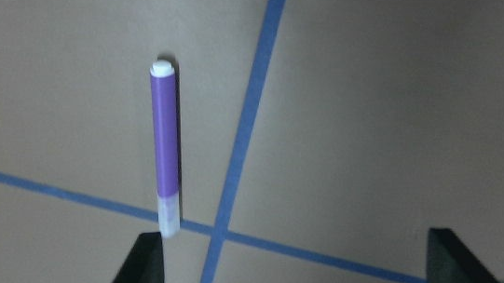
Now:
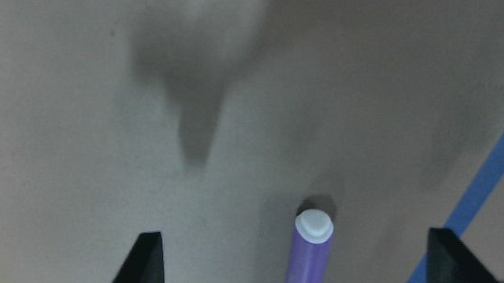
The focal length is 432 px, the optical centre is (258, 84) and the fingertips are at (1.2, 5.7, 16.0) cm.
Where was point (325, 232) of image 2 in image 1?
[166, 71]
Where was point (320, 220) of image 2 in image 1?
[164, 64]
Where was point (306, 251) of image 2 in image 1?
[156, 84]
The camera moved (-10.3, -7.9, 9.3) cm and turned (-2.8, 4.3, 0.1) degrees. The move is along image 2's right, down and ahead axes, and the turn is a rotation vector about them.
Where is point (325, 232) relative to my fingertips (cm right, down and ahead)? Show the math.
In image 1: (166, 71)
Lens distortion: small
With the camera's turn undone = (166, 71) rotated by (2.8, -4.3, -0.1) degrees = (131, 50)
Disparity in x = 131 - 325 = -194 px
Pixels from centre = 131 - 258 = -127 px
Depth = (focal length * move right - pixels from centre * move ahead) / disparity = (432 * (-10.3) - (-127) * 9.3) / (-194) = (-4449.6 - (-1181.1)) / (-194) = -3268.5 / (-194) = 16.8 cm
Right of the camera = (x - centre x) * depth / focal length = (325 - 258) * 16.8 / 432 = 2.6 cm
Down from the camera = (y - centre y) * depth / focal length = (232 - 84) * 16.8 / 432 = 5.8 cm
From the fingertips = (right, down, depth) - fingertips = (2.6, 5.8, 16.8) - (1.2, 5.7, 16.0) = (1.4, 0.1, 0.8) cm
Between the fingers? maybe
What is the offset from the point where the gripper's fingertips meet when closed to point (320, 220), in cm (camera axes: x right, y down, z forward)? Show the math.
In image 1: (164, 64)
Lens distortion: small
With the camera's turn undone = (164, 64) rotated by (2.8, -4.3, -0.1) degrees = (129, 42)
Disparity in x = 129 - 320 = -191 px
Pixels from centre = 129 - 258 = -129 px
Depth = (focal length * move right - pixels from centre * move ahead) / disparity = (432 * (-10.3) - (-129) * 9.3) / (-191) = (-4449.6 - (-1199.7)) / (-191) = -3249.9 / (-191) = 17.0 cm
Right of the camera = (x - centre x) * depth / focal length = (320 - 258) * 17.0 / 432 = 2.4 cm
Down from the camera = (y - centre y) * depth / focal length = (220 - 84) * 17.0 / 432 = 5.4 cm
From the fingertips = (right, down, depth) - fingertips = (2.4, 5.4, 17.0) - (1.2, 5.7, 16.0) = (1.2, -0.3, 1.0) cm
Between the fingers? maybe
